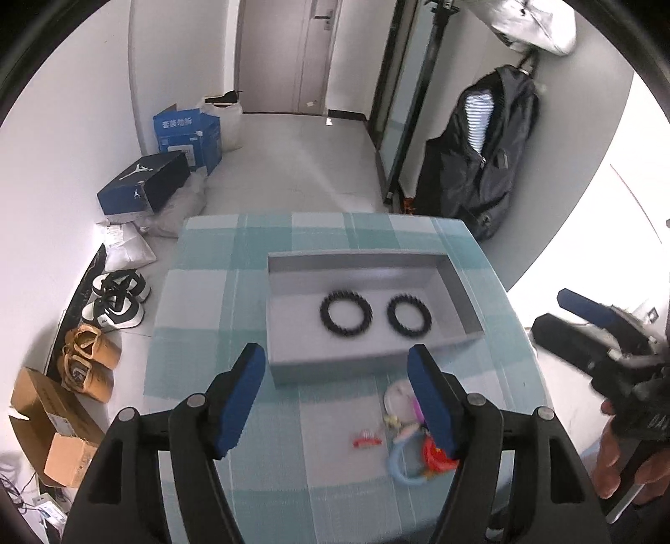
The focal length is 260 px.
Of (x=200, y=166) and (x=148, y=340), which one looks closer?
(x=148, y=340)

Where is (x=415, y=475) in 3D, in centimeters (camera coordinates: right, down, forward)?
(7.0, 16.6, 17.2)

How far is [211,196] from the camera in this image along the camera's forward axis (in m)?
1.04

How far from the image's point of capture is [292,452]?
17.5 centimetres

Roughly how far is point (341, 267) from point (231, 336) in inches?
4.89

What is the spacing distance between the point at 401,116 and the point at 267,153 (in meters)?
0.81

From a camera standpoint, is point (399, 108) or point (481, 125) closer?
point (481, 125)

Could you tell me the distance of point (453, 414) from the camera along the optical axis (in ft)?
0.22

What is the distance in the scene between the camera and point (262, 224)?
32.4 cm

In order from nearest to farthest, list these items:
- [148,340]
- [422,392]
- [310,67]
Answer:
[422,392]
[148,340]
[310,67]

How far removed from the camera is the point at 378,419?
0.666ft

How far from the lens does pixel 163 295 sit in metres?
0.24

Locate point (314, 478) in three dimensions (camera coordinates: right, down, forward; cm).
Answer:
(-1.6, 15.4, 16.4)

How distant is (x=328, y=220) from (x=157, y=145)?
126.7 centimetres

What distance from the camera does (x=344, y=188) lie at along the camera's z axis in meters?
1.23

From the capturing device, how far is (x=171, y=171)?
0.78 meters

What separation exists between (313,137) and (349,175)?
1.967ft

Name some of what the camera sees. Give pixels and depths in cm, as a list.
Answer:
- checked tablecloth (201, 293): 24.9 cm
- small red clip (366, 440): 17.9 cm
- grey box (456, 293): 23.7 cm
